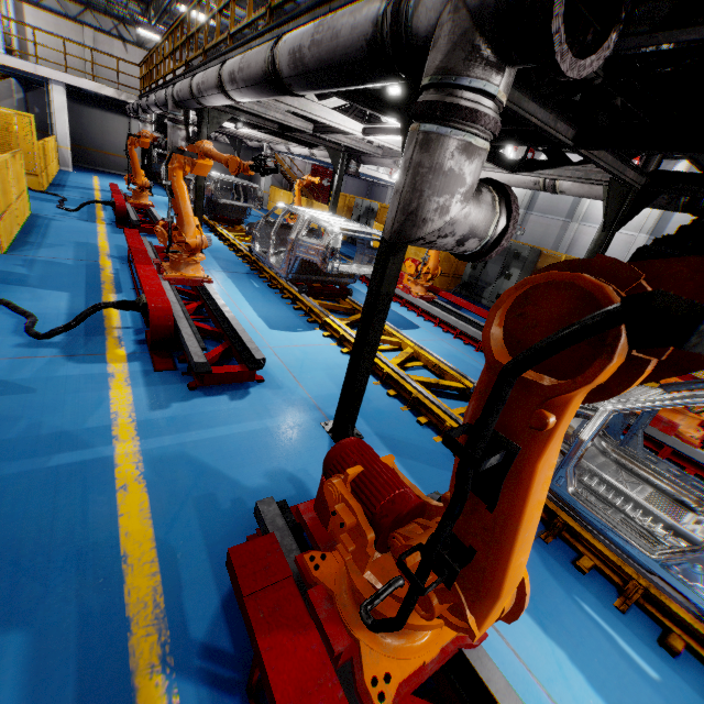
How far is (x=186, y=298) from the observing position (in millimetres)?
6465

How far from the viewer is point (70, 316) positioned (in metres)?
4.91

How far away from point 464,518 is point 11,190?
406 inches

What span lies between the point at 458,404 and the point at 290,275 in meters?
4.34

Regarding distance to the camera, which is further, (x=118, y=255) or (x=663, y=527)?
(x=118, y=255)

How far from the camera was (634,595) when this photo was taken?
283 centimetres

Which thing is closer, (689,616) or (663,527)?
(689,616)

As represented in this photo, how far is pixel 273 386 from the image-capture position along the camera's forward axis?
4.52m

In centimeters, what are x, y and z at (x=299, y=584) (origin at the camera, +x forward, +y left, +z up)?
(203, 30, -134)

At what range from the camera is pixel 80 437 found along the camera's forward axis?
10.1 ft

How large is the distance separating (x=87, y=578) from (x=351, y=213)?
18678mm

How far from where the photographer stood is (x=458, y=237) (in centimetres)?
227

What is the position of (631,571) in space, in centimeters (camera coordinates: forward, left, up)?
(290, -231, -181)

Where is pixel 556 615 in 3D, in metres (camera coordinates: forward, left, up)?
(2.64, -1.53, -1.97)

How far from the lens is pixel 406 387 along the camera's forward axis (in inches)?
192

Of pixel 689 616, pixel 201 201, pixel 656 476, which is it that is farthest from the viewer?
pixel 201 201

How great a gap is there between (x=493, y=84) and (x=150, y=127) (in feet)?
52.6

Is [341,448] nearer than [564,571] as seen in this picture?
Yes

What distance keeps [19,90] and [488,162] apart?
1310 inches

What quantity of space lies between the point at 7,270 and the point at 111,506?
560cm

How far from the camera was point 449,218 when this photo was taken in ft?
6.97

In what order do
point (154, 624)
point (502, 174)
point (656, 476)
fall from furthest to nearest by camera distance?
point (502, 174) > point (656, 476) > point (154, 624)

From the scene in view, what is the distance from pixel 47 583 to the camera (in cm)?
207
